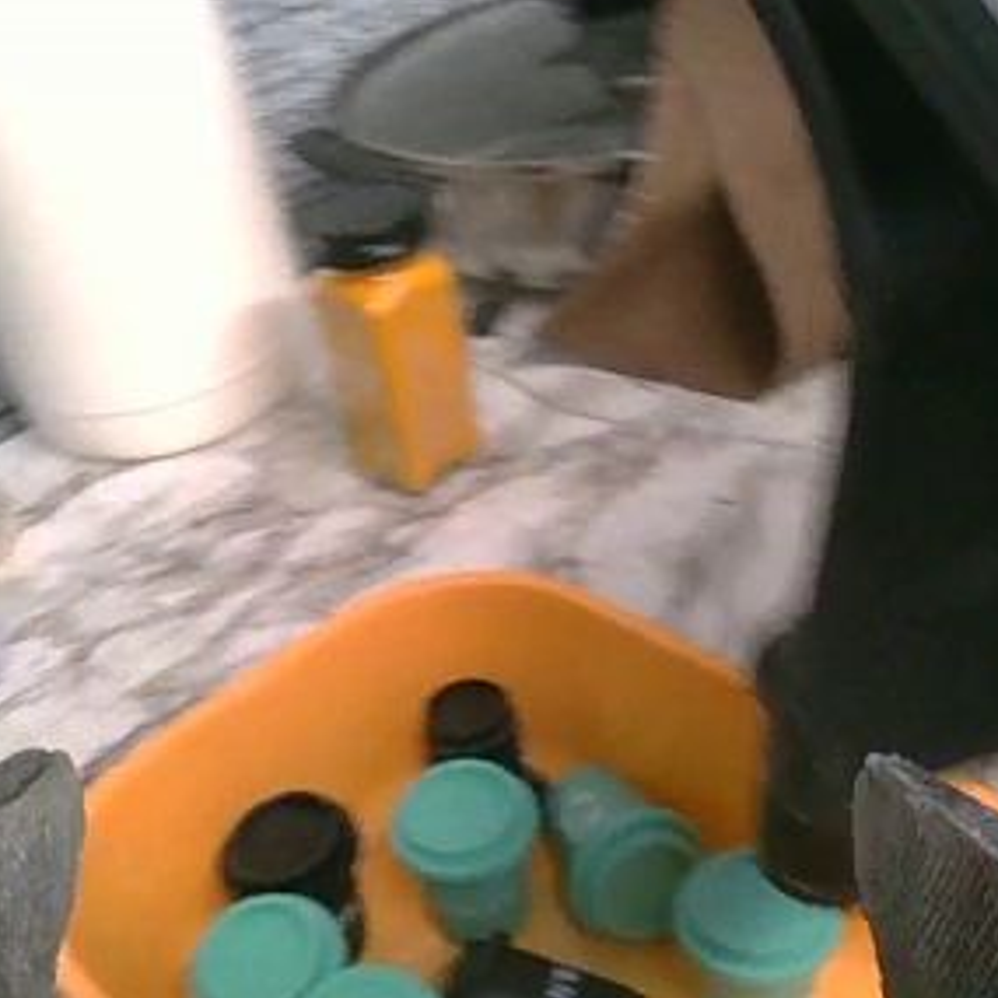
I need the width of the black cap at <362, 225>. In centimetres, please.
4.2 cm

